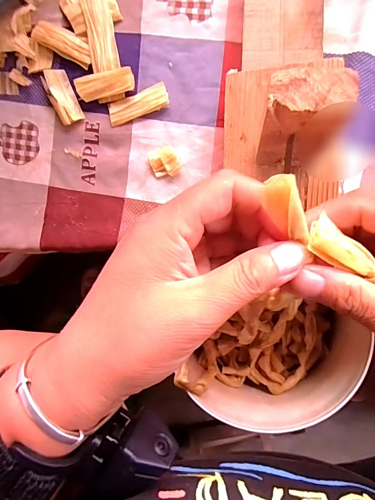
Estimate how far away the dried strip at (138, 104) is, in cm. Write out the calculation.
Opposite edges: (109, 118), (167, 92)
True size ≈ 5.7 cm
Apparent size = √((167 - 109)² + (118 - 92)²) = 64 px
Focal length ≈ 330 px
Depth = focal length × true size / apparent size = 330 × 5.7 / 64 = 29.4 cm
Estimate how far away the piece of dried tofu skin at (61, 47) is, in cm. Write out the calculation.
Opposite edges: (32, 28), (90, 60)
True size ≈ 6.0 cm
Apparent size = √((90 - 32)² + (60 - 28)²) = 66 px
Depth = focal length × true size / apparent size = 330 × 6.0 / 66 = 30.0 cm
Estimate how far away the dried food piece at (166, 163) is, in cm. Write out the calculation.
Opposite edges: (148, 161), (180, 161)
True size ≈ 2.9 cm
Apparent size = 180 - 148 = 32 px
Depth = focal length × true size / apparent size = 330 × 2.9 / 32 = 29.9 cm
